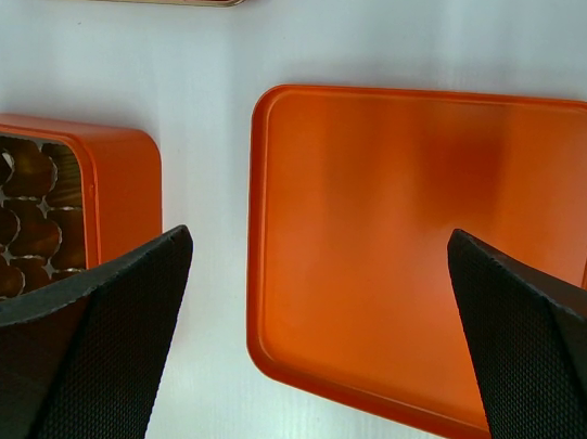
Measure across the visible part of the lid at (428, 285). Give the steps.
True span ≈ 18.8 cm
Edge pixels: (418, 426), (442, 93)
Apparent span = √((442 - 418)² + (426 - 93)²) = 334 px
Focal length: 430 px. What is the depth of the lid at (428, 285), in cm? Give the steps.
Depth = focal length × true span / apparent span = 430 × 18.8 / 334 = 24.2 cm
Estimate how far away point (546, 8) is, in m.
0.19
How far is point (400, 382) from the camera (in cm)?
24.8
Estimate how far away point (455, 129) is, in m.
0.21
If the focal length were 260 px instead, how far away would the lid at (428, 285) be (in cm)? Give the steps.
Depth = focal length × true span / apparent span = 260 × 18.8 / 334 = 14.6 cm
